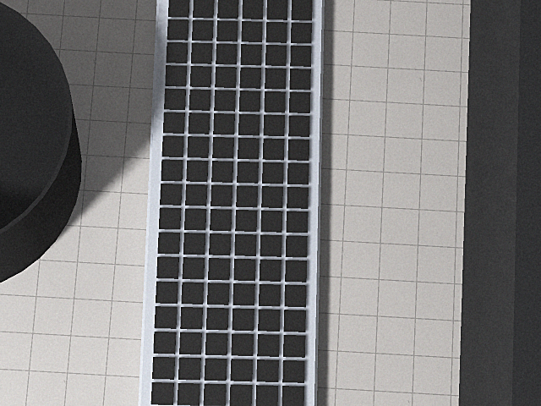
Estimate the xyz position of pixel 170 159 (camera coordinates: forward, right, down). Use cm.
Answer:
(149.3, -7.6, -3.3)

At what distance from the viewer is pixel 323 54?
1.522m

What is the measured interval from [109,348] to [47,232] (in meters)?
0.097

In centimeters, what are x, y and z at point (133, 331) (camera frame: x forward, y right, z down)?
(146.8, -10.1, 9.5)

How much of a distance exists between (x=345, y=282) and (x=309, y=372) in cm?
7.8

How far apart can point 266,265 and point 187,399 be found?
4.59 inches

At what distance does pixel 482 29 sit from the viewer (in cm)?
143.6

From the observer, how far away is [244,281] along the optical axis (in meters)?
1.466

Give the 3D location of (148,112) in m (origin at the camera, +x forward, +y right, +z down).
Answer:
(1.519, -0.094, -0.069)

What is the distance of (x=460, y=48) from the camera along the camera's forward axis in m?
1.537

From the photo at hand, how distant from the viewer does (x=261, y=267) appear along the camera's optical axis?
1.466 m

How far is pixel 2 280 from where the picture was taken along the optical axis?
147.4cm

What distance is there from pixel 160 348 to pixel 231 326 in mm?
55

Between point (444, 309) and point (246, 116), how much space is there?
0.209 m

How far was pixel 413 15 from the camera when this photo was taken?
1545mm

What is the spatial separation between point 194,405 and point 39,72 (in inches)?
11.05

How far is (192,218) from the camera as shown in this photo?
1.477 meters

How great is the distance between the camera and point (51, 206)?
4.650ft
